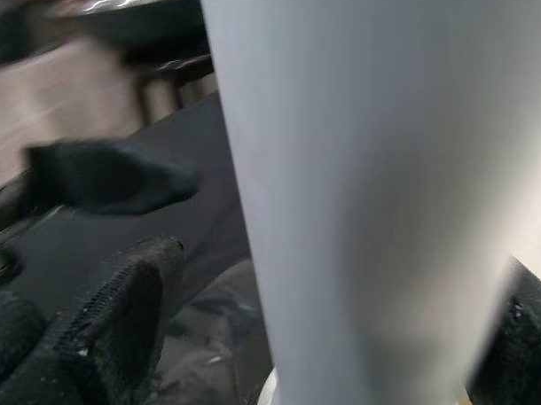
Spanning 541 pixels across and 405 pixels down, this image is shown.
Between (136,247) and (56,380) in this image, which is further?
(136,247)

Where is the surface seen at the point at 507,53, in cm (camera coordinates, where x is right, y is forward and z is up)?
(2.3, 3.4, 1.4)

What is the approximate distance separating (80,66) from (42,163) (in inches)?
32.51

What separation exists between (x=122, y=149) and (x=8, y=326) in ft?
0.23

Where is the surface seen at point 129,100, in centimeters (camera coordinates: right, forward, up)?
(-33.8, 85.0, 24.4)

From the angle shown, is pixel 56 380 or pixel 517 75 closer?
pixel 517 75

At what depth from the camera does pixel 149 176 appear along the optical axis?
0.12 metres

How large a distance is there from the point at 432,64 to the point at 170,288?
0.239 ft

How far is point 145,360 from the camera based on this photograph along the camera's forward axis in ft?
0.23

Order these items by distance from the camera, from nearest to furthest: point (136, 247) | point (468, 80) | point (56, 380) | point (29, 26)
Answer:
point (468, 80)
point (56, 380)
point (136, 247)
point (29, 26)

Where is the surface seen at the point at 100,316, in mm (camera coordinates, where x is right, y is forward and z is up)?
(-30, 63, -20)

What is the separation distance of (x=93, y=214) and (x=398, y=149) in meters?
0.11

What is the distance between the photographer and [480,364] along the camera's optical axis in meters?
0.07

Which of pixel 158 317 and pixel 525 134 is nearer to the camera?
pixel 525 134

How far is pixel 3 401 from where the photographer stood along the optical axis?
0.177 feet

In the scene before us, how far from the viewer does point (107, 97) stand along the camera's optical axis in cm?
83.0

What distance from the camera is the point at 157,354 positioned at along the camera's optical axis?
2.98 inches

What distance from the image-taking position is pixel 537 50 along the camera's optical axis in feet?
0.12

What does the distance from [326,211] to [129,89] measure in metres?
0.92

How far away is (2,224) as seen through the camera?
13.0cm

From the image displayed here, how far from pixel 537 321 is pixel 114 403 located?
72 mm

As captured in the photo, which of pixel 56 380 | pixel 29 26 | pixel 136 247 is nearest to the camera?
pixel 56 380

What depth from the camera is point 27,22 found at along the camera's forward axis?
0.69 meters
